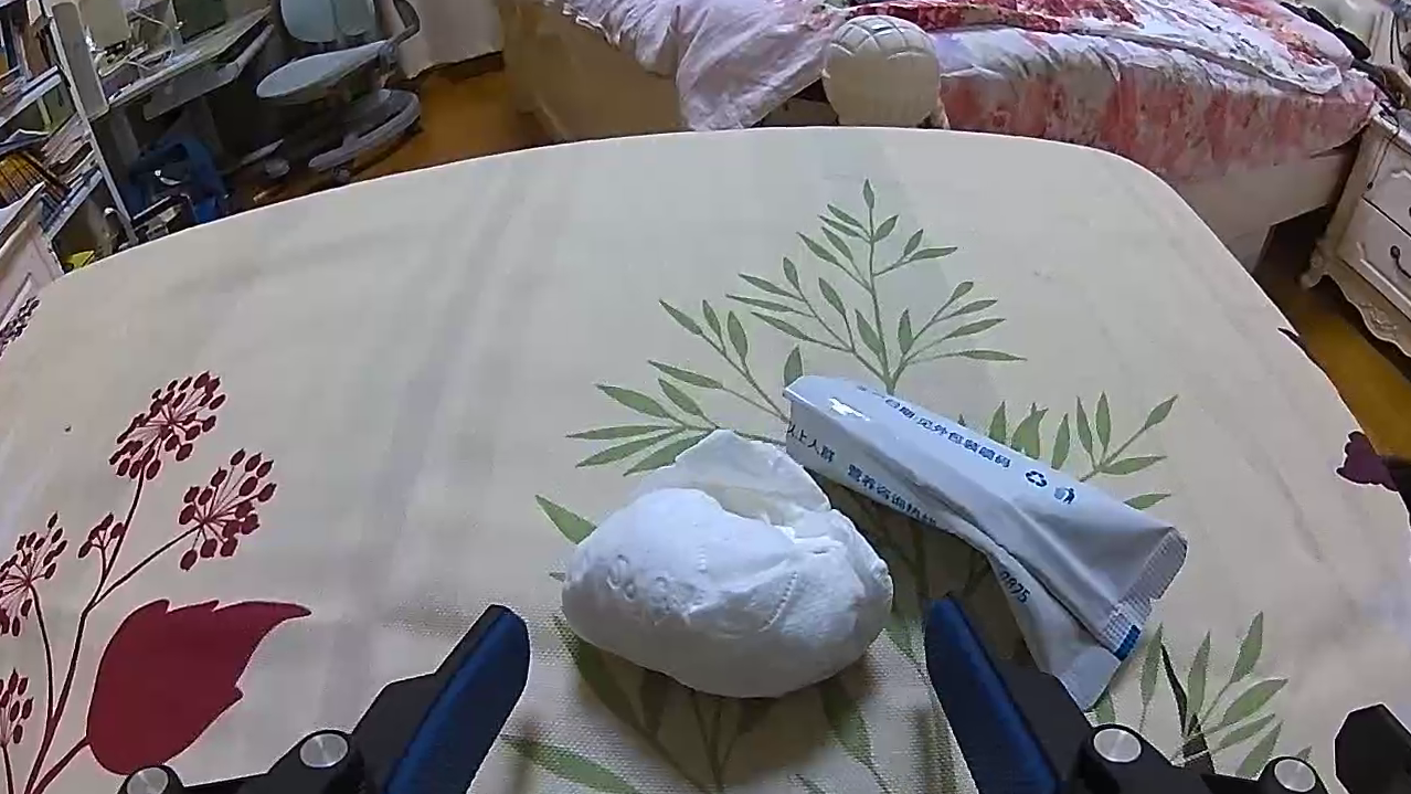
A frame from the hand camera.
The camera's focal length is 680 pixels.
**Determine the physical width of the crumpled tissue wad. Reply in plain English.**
The width of the crumpled tissue wad is 4.5 cm.

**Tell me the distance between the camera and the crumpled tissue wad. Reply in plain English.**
From where the picture was taken, the crumpled tissue wad is about 10.6 cm away.

